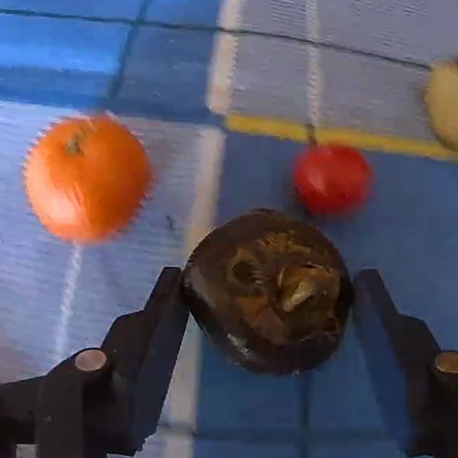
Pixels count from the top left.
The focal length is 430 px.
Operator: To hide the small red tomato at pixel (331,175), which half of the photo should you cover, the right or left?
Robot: Right.
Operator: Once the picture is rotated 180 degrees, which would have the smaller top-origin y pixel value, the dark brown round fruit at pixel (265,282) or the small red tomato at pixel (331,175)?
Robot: The dark brown round fruit.
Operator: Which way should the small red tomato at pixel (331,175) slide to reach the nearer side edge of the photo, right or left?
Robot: Right.
